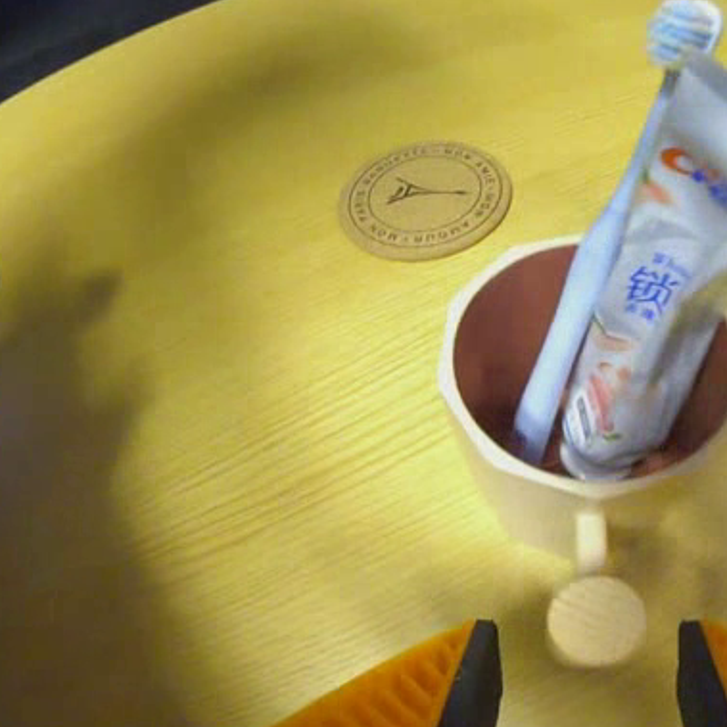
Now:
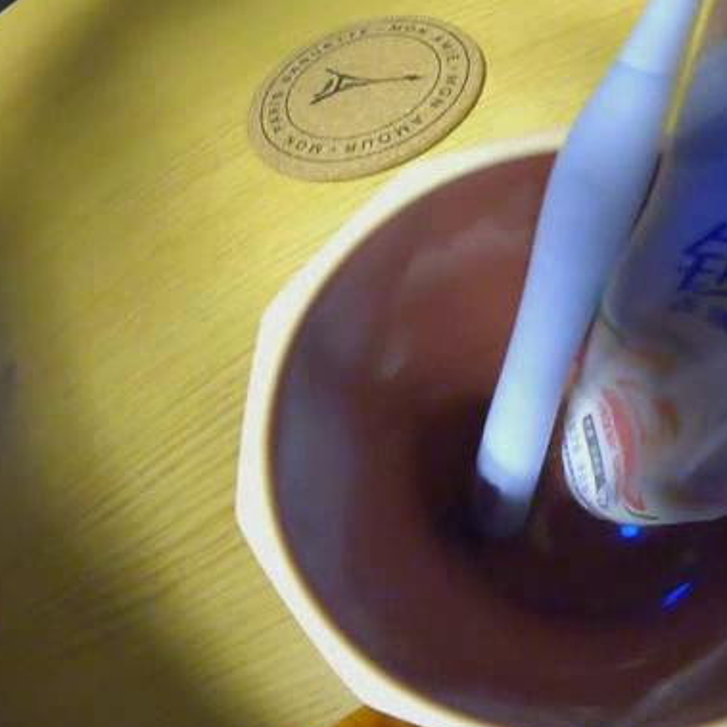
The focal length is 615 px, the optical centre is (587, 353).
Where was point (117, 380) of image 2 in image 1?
[225, 385]
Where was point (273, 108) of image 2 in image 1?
[358, 202]
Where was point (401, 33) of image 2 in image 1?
[452, 156]
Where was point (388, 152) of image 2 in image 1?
[445, 245]
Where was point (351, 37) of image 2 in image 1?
[415, 155]
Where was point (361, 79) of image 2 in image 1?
[423, 189]
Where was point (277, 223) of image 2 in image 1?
[363, 285]
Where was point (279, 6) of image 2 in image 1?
[354, 116]
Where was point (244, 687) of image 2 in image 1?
[306, 614]
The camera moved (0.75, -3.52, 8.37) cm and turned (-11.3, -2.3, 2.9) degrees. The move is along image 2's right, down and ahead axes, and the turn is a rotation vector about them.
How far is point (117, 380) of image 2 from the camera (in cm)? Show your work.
Match in image 1: (225, 385)
Lens distortion: too large to triangulate
Depth ≈ 16.8 cm
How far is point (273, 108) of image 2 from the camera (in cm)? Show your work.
Match in image 1: (358, 202)
Lens distortion: too large to triangulate
Depth ≈ 20.7 cm
